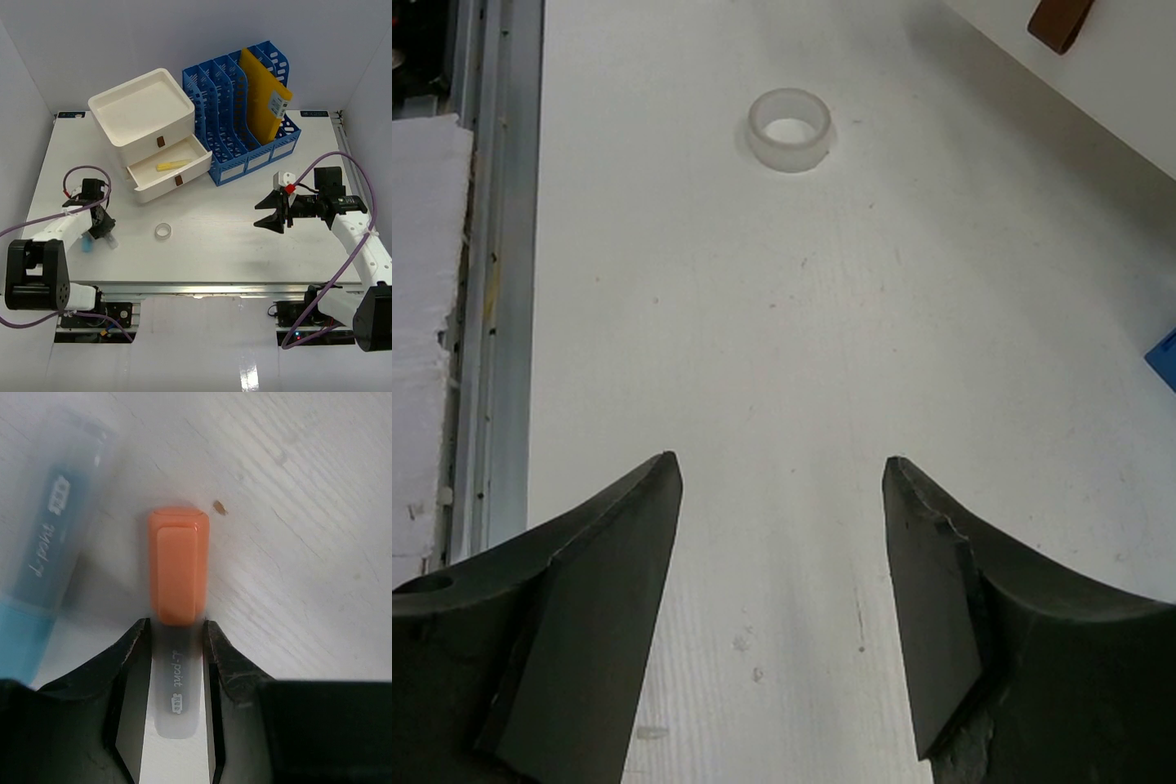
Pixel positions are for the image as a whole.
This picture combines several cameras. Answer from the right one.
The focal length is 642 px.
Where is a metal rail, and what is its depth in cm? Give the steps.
Pixel: (489, 245)
Edges: (467, 278), (532, 282)
Apparent size = sqrt((532 - 467)^2 + (282 - 278)^2) = 65 px
True size ≈ 4.0 cm
Distance = focal length * true size / apparent size = 642 * 4.0 / 65 = 39.5 cm
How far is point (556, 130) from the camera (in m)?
0.407
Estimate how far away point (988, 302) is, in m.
0.358
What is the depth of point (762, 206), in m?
0.384
